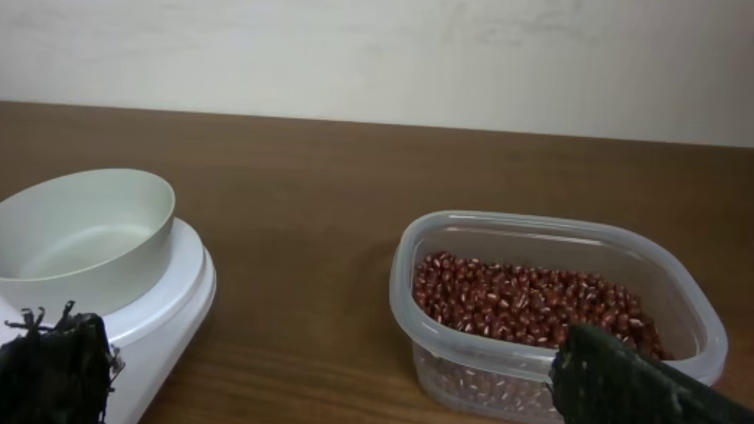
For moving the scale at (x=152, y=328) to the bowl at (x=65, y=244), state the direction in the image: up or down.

up

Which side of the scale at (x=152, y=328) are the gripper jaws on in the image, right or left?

right

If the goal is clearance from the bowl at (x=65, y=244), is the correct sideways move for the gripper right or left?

right

